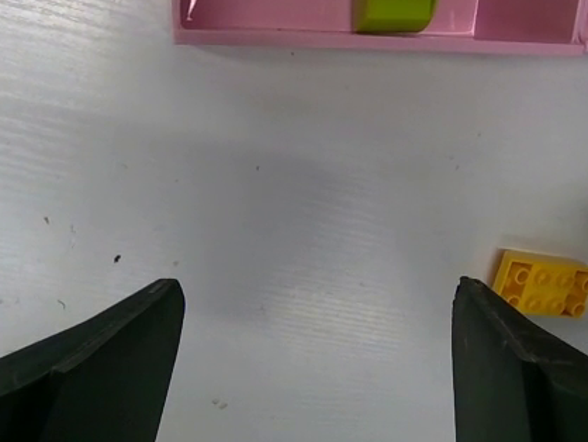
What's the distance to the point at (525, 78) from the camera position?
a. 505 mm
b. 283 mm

b

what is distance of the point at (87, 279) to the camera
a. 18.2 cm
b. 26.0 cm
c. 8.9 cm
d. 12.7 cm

b

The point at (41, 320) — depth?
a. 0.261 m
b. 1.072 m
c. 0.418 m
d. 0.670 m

a

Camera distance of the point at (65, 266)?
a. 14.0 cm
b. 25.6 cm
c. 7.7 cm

b

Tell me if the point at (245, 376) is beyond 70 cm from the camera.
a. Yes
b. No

b

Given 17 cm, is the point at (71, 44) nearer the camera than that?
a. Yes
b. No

b

